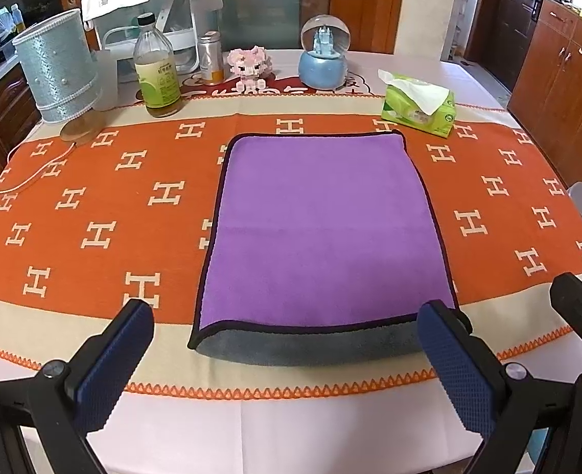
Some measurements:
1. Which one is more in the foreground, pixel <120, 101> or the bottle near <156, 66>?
the bottle near <156, 66>
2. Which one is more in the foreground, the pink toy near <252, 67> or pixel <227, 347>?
pixel <227, 347>
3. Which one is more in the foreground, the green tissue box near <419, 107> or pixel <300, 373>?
pixel <300, 373>
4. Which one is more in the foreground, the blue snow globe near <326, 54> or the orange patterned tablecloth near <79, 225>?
the orange patterned tablecloth
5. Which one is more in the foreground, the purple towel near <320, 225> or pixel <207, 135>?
the purple towel near <320, 225>
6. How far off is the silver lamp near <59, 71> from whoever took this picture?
14.1 inches
